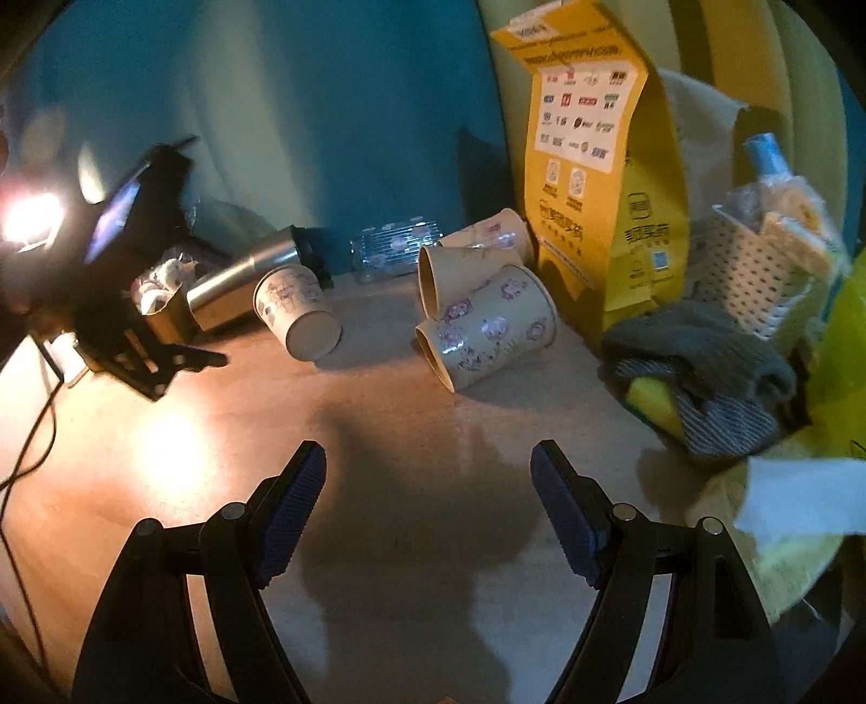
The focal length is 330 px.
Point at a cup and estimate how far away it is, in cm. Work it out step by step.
Pixel: (503, 321)
Opposite edges: (466, 294), (510, 360)
Size in the image = sqrt((510 - 466)^2 + (360 - 294)^2) = 79 px
Physical size ≈ 5.2 cm
Depth = focal length * physical size / size in the image = 330 * 5.2 / 79 = 21.7 cm
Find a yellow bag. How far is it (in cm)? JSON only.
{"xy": [605, 184], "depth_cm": 16.8}
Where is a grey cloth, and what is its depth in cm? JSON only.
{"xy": [660, 338], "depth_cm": 17.6}
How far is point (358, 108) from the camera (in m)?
0.28
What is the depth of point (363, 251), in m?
0.35
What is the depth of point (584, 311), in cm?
24.5
